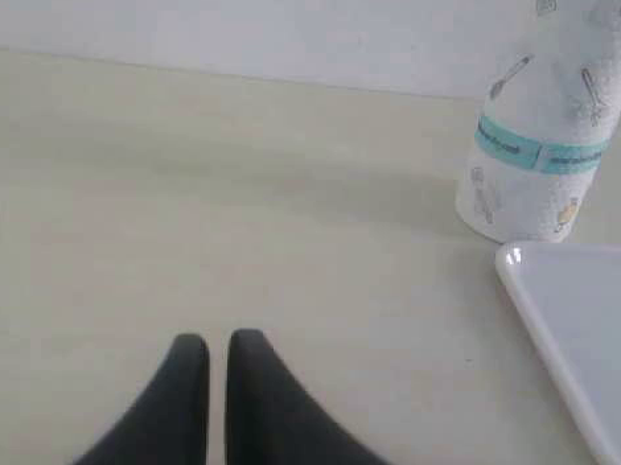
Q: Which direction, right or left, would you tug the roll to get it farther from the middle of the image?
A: Right
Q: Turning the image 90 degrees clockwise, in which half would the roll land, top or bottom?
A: Bottom
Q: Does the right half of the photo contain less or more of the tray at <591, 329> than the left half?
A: More
